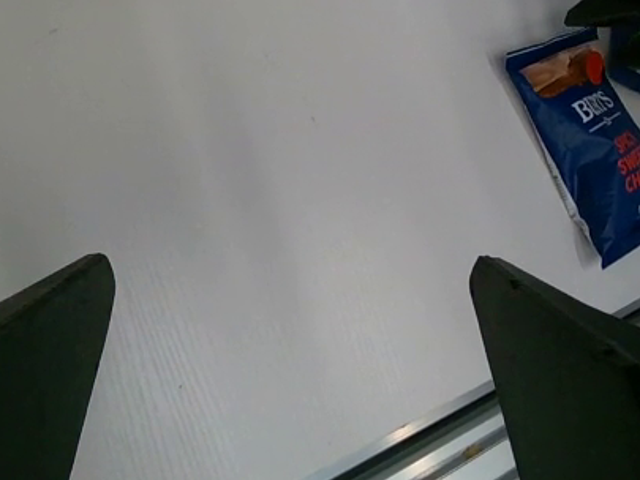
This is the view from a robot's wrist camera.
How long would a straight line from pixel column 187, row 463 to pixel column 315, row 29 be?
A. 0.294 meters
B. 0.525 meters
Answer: A.
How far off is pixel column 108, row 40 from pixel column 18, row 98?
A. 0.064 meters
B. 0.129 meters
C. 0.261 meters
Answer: A.
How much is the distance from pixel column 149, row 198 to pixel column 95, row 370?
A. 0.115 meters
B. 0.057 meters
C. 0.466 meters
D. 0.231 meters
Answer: D.
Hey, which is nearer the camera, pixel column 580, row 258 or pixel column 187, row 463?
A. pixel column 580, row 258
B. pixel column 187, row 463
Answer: B.
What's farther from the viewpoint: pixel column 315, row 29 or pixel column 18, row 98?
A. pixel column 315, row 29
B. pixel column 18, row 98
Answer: A.
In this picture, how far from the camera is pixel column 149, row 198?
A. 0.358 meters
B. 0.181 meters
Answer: A.
